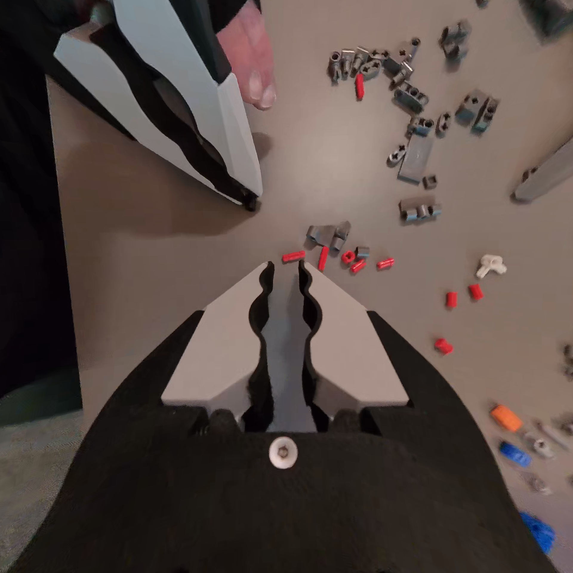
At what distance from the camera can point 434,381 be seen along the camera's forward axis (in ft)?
0.223

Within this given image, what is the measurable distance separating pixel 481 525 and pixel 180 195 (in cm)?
19.8

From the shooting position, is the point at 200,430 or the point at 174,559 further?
the point at 200,430

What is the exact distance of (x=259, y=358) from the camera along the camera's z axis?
74 mm

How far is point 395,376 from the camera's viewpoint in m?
0.069

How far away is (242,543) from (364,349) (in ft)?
0.181

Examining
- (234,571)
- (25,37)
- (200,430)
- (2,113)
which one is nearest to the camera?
(234,571)

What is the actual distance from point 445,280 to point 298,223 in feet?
0.351

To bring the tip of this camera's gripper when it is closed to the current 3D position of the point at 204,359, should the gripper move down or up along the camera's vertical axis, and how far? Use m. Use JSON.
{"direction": "down", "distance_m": 0.037}

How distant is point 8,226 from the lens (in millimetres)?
152

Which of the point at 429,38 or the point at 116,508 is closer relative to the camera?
the point at 116,508

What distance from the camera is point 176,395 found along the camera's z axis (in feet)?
0.210

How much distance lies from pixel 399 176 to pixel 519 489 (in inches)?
8.55

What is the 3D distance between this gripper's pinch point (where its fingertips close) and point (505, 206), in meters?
0.156

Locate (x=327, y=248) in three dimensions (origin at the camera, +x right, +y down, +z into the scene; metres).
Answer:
(0.027, -0.026, 0.162)

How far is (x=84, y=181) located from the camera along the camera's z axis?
17.1 cm

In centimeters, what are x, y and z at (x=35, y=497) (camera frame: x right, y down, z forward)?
(-93.1, 78.4, 89.2)

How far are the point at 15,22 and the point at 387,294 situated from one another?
220mm

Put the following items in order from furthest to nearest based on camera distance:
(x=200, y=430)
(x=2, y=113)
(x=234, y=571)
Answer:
(x=2, y=113) → (x=200, y=430) → (x=234, y=571)

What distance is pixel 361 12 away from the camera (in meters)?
0.176

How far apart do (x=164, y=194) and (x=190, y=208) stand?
0.021 m

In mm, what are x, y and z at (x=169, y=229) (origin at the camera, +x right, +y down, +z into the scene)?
(-82, -40, 168)

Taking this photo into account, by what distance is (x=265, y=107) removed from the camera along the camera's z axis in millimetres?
157

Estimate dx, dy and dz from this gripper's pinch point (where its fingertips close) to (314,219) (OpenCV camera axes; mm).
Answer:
(19, -32, 15)

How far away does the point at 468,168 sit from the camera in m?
0.167

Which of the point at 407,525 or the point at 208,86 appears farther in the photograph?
the point at 208,86

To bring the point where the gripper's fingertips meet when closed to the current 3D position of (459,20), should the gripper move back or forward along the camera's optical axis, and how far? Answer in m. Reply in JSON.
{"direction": "forward", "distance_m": 0.021}
